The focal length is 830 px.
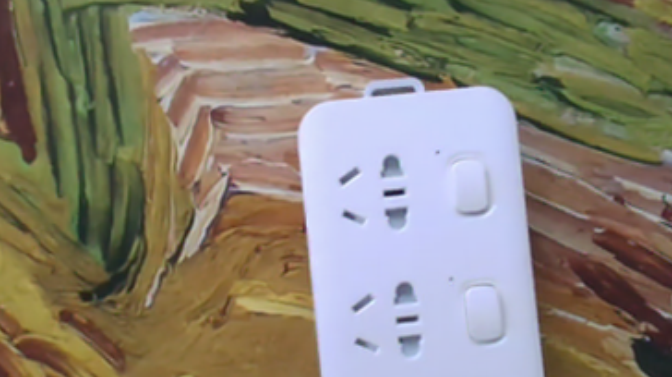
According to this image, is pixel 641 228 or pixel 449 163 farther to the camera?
pixel 641 228

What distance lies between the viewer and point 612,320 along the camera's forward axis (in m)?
0.299

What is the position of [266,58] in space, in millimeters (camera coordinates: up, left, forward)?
(46, 25, 298)

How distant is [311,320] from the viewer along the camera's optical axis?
295 millimetres

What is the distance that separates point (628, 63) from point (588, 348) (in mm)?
104

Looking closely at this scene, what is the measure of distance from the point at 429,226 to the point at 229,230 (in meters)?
0.073

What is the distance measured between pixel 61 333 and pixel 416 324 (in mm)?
124

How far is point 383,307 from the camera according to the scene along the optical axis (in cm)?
26.6

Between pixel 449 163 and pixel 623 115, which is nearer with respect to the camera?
pixel 449 163

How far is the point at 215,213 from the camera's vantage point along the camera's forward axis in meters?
0.295

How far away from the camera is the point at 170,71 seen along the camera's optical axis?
0.296 meters

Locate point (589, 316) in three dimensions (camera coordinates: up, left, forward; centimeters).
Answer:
(-4.6, -9.2, 29.8)

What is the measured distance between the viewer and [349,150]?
0.878 feet

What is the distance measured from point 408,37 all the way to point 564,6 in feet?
0.189

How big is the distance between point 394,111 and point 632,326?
0.391 ft

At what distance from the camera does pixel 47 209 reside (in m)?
0.294

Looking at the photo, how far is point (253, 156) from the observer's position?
0.296 metres

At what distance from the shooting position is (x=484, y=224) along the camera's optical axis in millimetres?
268

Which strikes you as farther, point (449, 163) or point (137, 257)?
point (137, 257)

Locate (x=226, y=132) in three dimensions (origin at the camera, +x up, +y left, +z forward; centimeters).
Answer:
(2.0, 3.9, 29.6)

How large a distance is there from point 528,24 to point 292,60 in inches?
3.40
